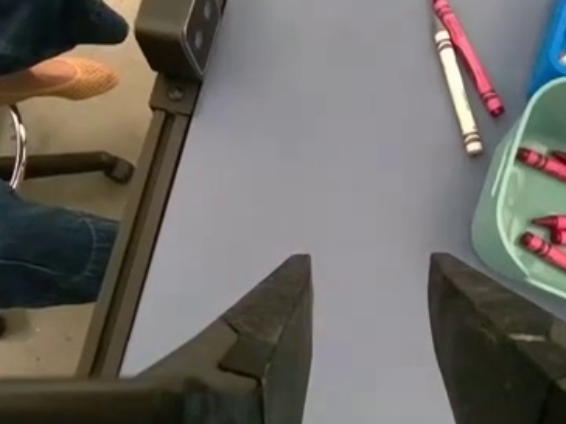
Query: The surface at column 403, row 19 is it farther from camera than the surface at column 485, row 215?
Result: yes
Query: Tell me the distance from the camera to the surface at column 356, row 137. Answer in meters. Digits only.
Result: 0.291
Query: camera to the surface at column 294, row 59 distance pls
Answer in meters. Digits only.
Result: 0.300
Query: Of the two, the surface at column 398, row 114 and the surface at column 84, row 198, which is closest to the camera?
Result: surface at column 398, row 114
